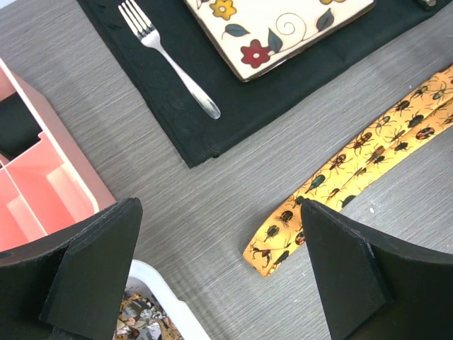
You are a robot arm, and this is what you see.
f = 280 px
Input: From the fingertips, how far forward (along the gripper axis) is the pink plastic compartment tray at (52,189)? Measure in cm.
Output: 12.1 centimeters
Input: Forward gap along the gripper's pointing direction between gripper tips and the flower-painted square plate at (257,35)? Measure in cm.
Output: 28.3 centimeters
Input: Right or left: which way to slide the gripper toward the pink plastic compartment tray at (52,189)?
Output: Left
Input: How far is the flower-painted square plate at (257,35) laterally from where the fingertips are? Measure in cm.
Output: Right 4.5 centimeters
